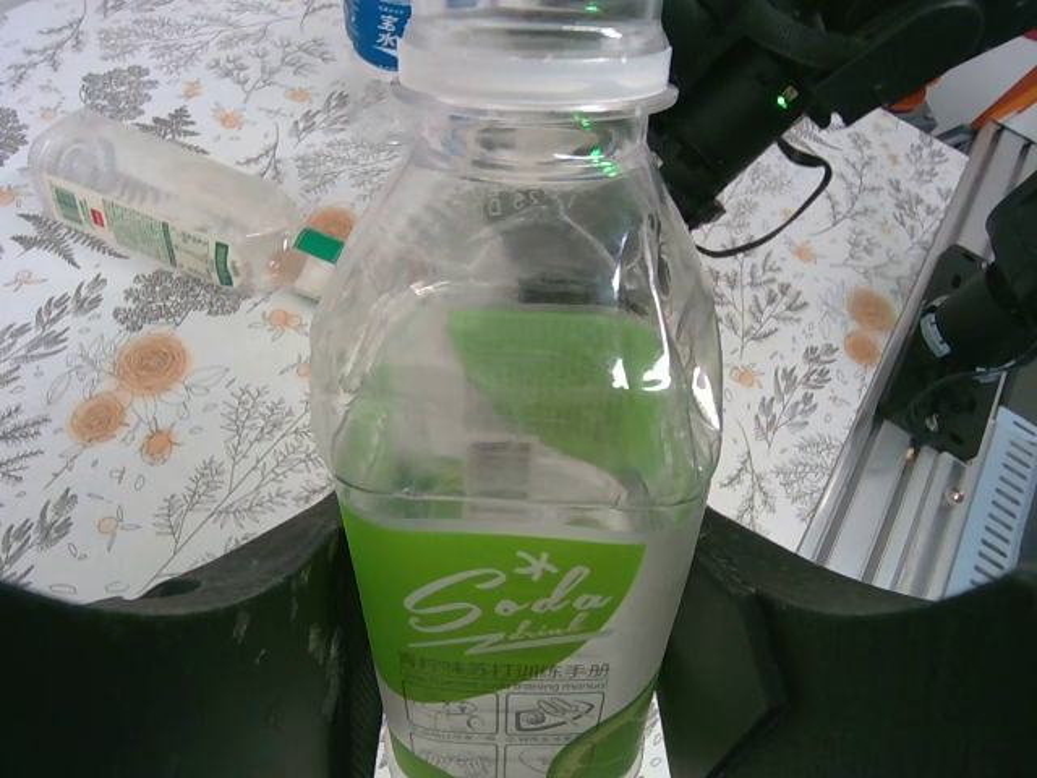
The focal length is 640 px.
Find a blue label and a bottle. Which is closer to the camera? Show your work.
Blue label: pixel (368, 25), depth ≈ 40.3 cm
Bottle: pixel (159, 201), depth ≈ 36.3 cm
Depths: 36.3 < 40.3
Closer: bottle
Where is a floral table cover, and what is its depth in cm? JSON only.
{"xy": [156, 444], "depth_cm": 35.5}
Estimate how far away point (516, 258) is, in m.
0.08
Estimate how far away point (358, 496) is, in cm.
8.8
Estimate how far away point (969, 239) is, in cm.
54.7
